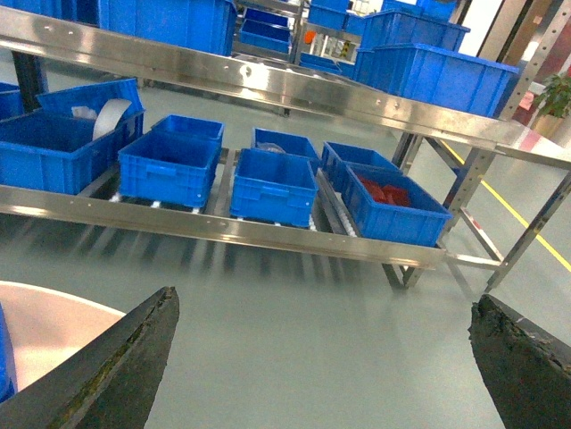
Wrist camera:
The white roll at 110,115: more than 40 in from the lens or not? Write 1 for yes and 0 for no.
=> 1
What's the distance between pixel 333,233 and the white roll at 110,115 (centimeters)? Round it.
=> 108 cm
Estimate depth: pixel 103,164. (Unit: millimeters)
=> 1447 mm
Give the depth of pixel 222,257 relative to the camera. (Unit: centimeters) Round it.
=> 169 cm
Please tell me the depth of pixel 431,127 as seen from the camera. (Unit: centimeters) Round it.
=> 115 cm
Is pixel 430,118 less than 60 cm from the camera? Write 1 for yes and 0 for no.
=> 0
